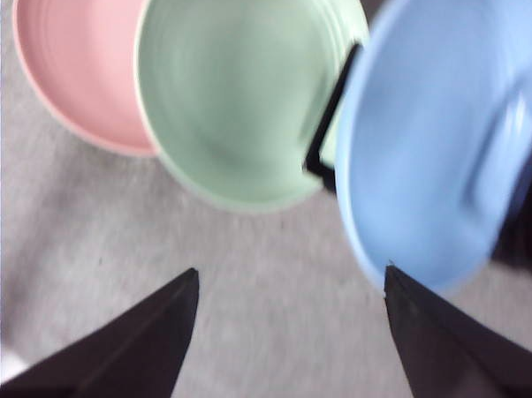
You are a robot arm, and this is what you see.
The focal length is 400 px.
[INFO] jaw tip to the blue plate at x=442, y=133 distance: 185 mm
[INFO] the green plate at x=243, y=84 left/right of gripper: left
[INFO] the pink plate at x=75, y=58 offset from gripper (L/R): left 185 mm
[INFO] remaining stroke from the fingertips to the green plate at x=243, y=84: 213 mm
